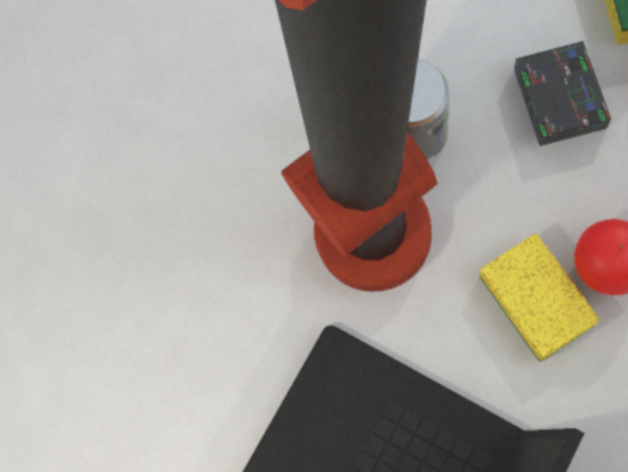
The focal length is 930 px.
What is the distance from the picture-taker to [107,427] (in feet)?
3.180

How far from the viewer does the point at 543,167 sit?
980 mm

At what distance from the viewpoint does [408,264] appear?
3.070ft

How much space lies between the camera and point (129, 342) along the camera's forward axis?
990 millimetres

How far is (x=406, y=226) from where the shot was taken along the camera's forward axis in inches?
37.08

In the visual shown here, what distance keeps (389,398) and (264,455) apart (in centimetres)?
13.5

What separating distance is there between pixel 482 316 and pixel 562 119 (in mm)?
223

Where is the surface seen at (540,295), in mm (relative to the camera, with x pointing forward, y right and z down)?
(917, 225, 59)

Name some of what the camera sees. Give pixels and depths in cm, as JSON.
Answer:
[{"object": "box", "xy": [561, 93], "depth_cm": 96.8}]

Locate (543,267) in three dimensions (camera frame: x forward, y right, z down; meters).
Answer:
(0.924, 0.230, 0.031)

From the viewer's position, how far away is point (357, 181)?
660mm

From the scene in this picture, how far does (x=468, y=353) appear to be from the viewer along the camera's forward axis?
0.939 m

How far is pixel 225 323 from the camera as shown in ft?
3.219

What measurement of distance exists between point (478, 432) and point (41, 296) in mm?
481
